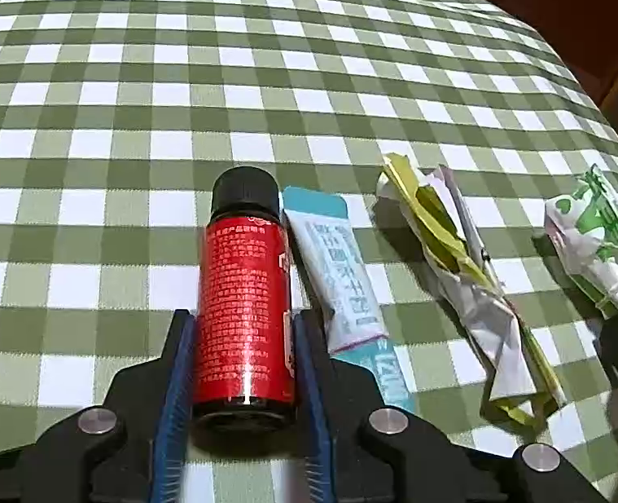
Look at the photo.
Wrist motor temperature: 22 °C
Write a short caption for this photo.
Gripper around a red bottle on checked cloth

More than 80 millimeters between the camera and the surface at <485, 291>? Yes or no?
yes

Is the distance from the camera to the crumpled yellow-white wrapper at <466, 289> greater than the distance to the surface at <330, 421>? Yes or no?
yes

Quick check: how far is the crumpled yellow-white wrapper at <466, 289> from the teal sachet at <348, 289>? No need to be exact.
38 millimeters

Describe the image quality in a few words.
Slightly soft and grainy, but clear enough

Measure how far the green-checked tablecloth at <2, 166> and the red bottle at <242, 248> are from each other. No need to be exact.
92 millimeters

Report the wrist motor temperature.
The wrist motor temperature is 22 °C.

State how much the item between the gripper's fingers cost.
The photo can't show what it cost, so I can't tell.

